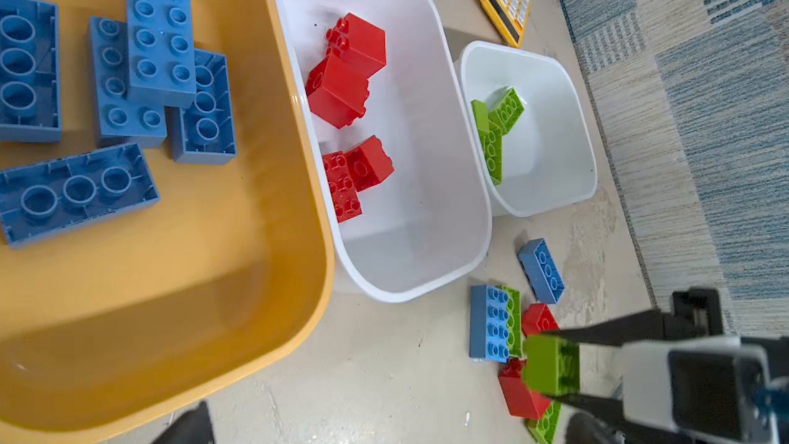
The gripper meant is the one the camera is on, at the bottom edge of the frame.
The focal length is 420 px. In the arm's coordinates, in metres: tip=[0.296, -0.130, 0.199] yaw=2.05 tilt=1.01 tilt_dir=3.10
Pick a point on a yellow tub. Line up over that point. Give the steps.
Yellow tub: pixel (74, 336)
Where the gripper would land: (174, 397)
Error right in the image ≈ -0.051 m
Error up in the image ≈ 0.029 m
Image right, in the arm's axes = (cos(yaw), sin(yaw)) = (cos(2.05), sin(2.05)) = (-0.461, 0.887)
Image up, in the arm's axes = (-sin(yaw), cos(yaw)) = (-0.887, -0.461)
Move = error right × image right + error up × image up = -0.051 × (-0.461, 0.887) + 0.029 × (-0.887, -0.461) = (-0.002, -0.059) m
Target = tip + move = (0.296, -0.130) + (-0.002, -0.059) = (0.294, -0.189) m
Distance to move = √((-0.002)² + (-0.059)²) = 0.059 m
Lined up already (within 0.02 m)? 0.059 ≥ 0.02, so no
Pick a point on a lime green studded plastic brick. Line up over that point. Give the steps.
Lime green studded plastic brick: pixel (543, 429)
Where the gripper would land: (174, 397)
Error right in the image ≈ 0.351 m
Error up in the image ≈ -0.043 m
Image right, in the arm's axes = (cos(yaw), sin(yaw)) = (cos(2.05), sin(2.05)) = (-0.461, 0.887)
Image up, in the arm's axes = (-sin(yaw), cos(yaw)) = (-0.887, -0.461)
Move = error right × image right + error up × image up = 0.351 × (-0.461, 0.887) + (-0.043) × (-0.887, -0.461) = (-0.124, 0.331) m
Target = tip + move = (0.296, -0.130) + (-0.124, 0.331) = (0.172, 0.201) m
Distance to move = √((-0.124)² + 0.331²) = 0.353 m
Lined up already (within 0.02 m)? 0.353 ≥ 0.02, so no
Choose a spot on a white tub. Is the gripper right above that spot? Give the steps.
White tub: pixel (419, 237)
Where the gripper would land: (174, 397)
Error right in the image ≈ 0.183 m
Error up in the image ≈ 0.117 m
Image right, in the arm's axes = (cos(yaw), sin(yaw)) = (cos(2.05), sin(2.05)) = (-0.461, 0.887)
Image up, in the arm's axes = (-sin(yaw), cos(yaw)) = (-0.887, -0.461)
Move = error right × image right + error up × image up = 0.183 × (-0.461, 0.887) + 0.117 × (-0.887, -0.461) = (-0.188, 0.108) m
Target = tip + move = (0.296, -0.130) + (-0.188, 0.108) = (0.108, -0.022) m
Distance to move = √((-0.188)² + 0.108²) = 0.217 m
Lined up (within 0.02 m)? 0.217 ≥ 0.02, so no
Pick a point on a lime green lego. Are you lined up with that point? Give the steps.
Lime green lego: pixel (514, 294)
Where the gripper would land: (174, 397)
Error right in the image ≈ 0.318 m
Error up in the image ≈ 0.080 m
Image right, in the arm's axes = (cos(yaw), sin(yaw)) = (cos(2.05), sin(2.05)) = (-0.461, 0.887)
Image up, in the arm's axes = (-sin(yaw), cos(yaw)) = (-0.887, -0.461)
Move = error right × image right + error up × image up = 0.318 × (-0.461, 0.887) + 0.080 × (-0.887, -0.461) = (-0.218, 0.245) m
Target = tip + move = (0.296, -0.130) + (-0.218, 0.245) = (0.078, 0.115) m
Distance to move = √((-0.218)² + 0.245²) = 0.328 m
Lined up (within 0.02 m)? 0.328 ≥ 0.02, so no
